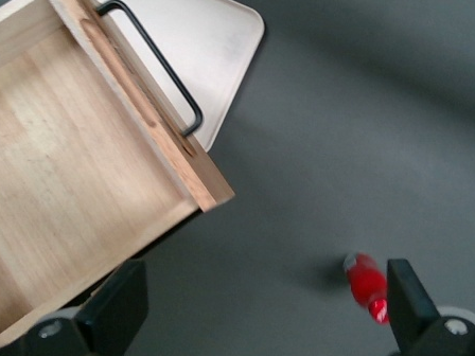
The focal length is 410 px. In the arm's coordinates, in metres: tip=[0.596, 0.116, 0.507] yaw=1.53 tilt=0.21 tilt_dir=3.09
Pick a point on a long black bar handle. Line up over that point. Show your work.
Long black bar handle: pixel (109, 5)
Going straight down, the gripper lands at: (284, 184)
Error right in the image ≈ -0.174 m
Error up in the image ≈ 0.203 m
Image right, in the arm's axes = (cos(yaw), sin(yaw)) = (cos(1.53), sin(1.53)) = (0.041, 0.999)
Image up, in the arm's axes = (-sin(yaw), cos(yaw)) = (-0.999, 0.041)
Move = error right · image right + error up · image up = -0.174 · (0.041, 0.999) + 0.203 · (-0.999, 0.041) = (-0.210, -0.166) m
Goal = tip + move = (0.596, 0.116) + (-0.210, -0.166) = (0.386, -0.050) m
Length of the move = √((-0.210)² + (-0.166)²) = 0.268 m
Lined up to begin with (within 0.02 m)? 0.268 ≥ 0.02, so no
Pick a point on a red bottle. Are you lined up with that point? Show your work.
Red bottle: pixel (366, 278)
Going straight down, the gripper lands at: (284, 184)
Error right in the image ≈ 0.108 m
Error up in the image ≈ -0.120 m
Image right, in the arm's axes = (cos(yaw), sin(yaw)) = (cos(1.53), sin(1.53)) = (0.041, 0.999)
Image up, in the arm's axes = (-sin(yaw), cos(yaw)) = (-0.999, 0.041)
Move = error right · image right + error up · image up = 0.108 · (0.041, 0.999) + (-0.120) · (-0.999, 0.041) = (0.124, 0.103) m
Goal = tip + move = (0.596, 0.116) + (0.124, 0.103) = (0.720, 0.219) m
Length of the move = √(0.124² + 0.103²) = 0.161 m
Lined up (within 0.02 m)? 0.161 ≥ 0.02, so no
